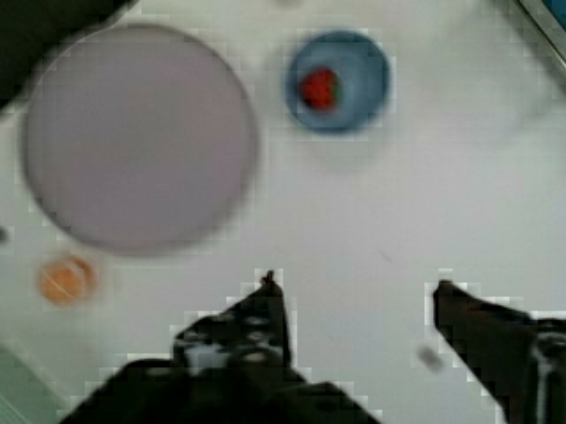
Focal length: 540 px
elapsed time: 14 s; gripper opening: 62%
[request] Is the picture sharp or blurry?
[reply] The picture is blurry, with visible compression artifacts.
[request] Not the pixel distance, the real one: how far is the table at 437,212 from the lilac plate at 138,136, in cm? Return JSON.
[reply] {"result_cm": 31.5}
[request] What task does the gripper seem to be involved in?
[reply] It seems to be handling or moving small items on a table with dishes, though the exact task isn't clear.
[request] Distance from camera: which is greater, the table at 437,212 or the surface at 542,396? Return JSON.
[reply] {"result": "table at 437,212"}
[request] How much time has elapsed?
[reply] 14 seconds have elapsed.
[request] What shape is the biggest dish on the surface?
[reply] It is round.
